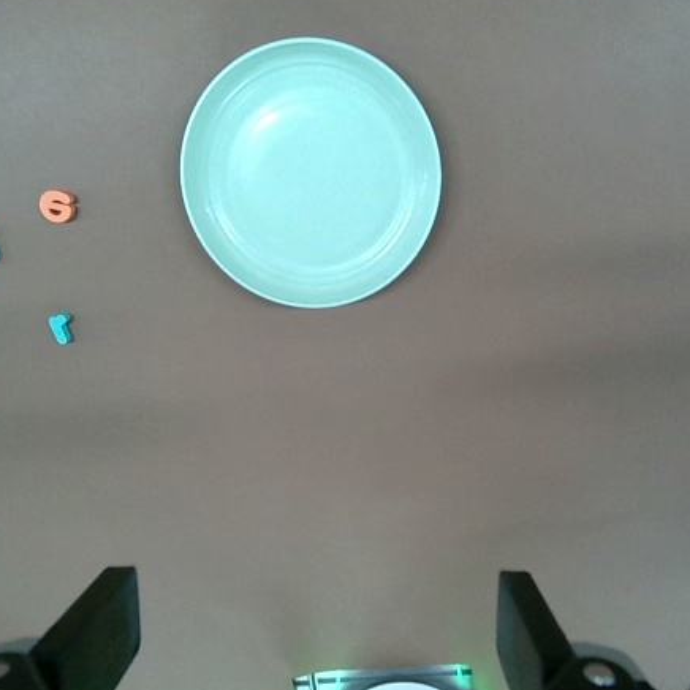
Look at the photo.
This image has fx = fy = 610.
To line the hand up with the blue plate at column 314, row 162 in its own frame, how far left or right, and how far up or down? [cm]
left by 2.6 cm, then up by 17.9 cm
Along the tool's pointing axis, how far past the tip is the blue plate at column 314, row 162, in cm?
approx. 34.1 cm
